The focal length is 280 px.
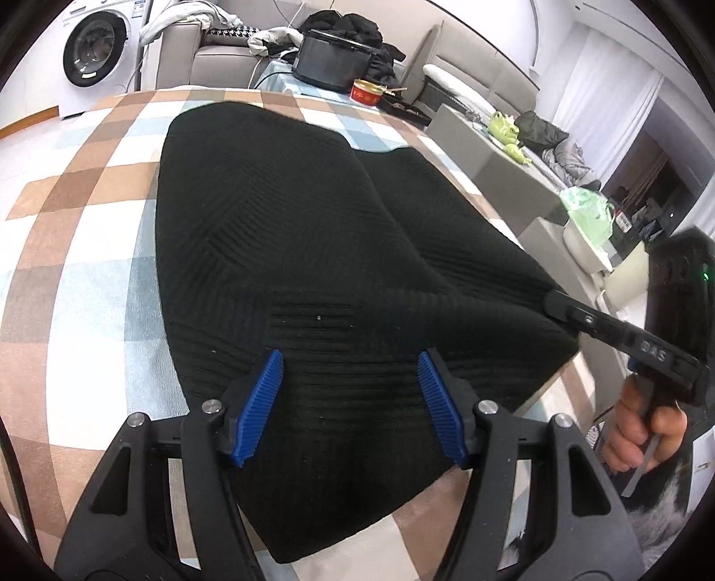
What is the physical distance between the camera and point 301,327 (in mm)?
148

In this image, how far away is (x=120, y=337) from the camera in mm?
126

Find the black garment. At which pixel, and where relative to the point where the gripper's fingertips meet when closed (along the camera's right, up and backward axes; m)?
[286, 250], offset (-0.041, 0.055, -0.048)

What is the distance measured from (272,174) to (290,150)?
0.05 meters

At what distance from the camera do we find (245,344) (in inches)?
5.17

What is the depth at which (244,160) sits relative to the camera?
0.21m

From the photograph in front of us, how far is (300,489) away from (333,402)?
0.161ft

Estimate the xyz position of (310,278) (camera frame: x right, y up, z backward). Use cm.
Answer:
(-2.3, 0.2, -16.9)

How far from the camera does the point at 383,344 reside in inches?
6.04

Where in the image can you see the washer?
(92, 47)

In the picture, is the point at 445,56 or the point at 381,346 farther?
the point at 445,56

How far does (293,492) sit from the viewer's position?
0.322ft

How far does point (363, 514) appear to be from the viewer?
0.332ft

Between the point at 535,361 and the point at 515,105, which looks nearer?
the point at 535,361

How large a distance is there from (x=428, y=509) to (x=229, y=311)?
0.18 metres

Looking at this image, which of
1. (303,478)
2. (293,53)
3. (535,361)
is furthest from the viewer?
(293,53)

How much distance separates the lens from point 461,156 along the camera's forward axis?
74.7 cm

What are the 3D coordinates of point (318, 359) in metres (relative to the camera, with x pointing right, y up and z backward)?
(-0.016, -0.041, -0.139)

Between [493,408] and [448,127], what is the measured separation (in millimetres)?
997
